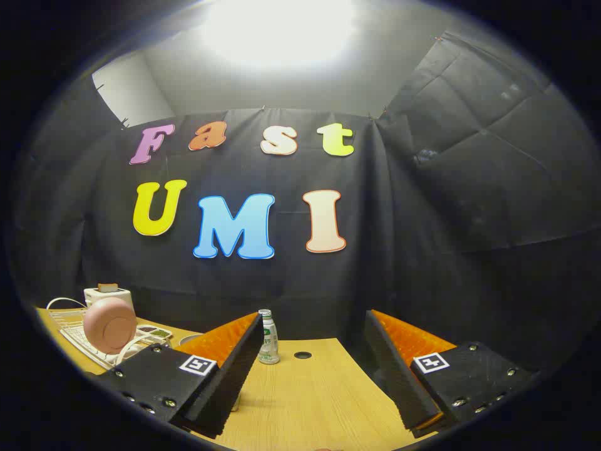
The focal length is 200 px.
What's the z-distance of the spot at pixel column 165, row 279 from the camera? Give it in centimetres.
74.9 cm.

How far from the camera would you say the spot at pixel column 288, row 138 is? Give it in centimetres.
102.9 cm.

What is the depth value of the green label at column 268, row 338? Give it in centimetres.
47.4 cm.

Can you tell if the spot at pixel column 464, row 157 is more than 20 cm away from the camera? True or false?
True.

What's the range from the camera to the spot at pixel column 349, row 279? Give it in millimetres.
798 mm.

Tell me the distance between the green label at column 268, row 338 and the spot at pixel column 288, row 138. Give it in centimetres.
105.4 cm.

